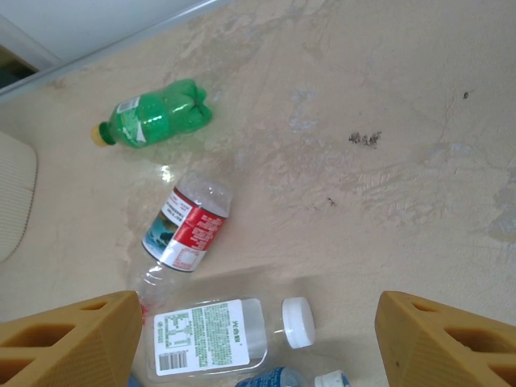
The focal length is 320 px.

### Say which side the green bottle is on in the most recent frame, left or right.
left

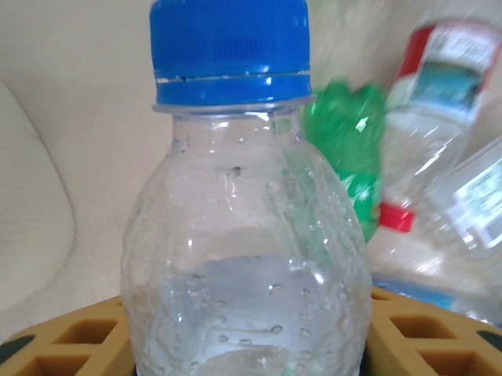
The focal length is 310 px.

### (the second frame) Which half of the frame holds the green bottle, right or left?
right

